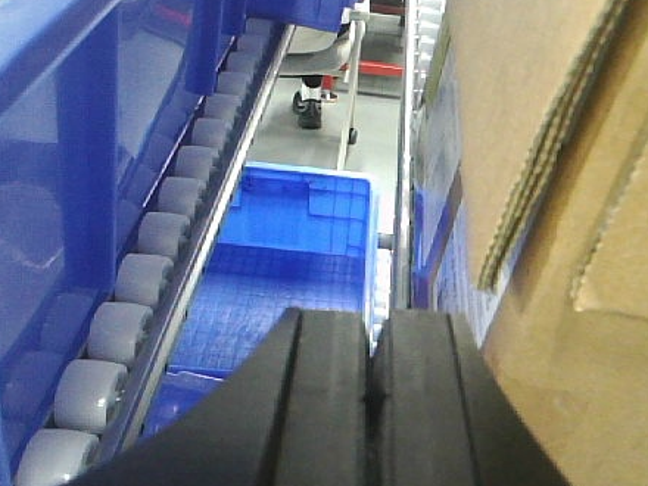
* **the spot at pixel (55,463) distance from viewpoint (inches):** 11
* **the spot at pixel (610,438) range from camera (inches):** 8
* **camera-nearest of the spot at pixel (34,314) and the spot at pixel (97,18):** spot at pixel (97,18)
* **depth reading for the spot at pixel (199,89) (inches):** 19
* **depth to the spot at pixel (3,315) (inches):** 9
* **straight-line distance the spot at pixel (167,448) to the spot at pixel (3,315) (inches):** 7
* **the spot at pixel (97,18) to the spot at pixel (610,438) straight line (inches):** 8
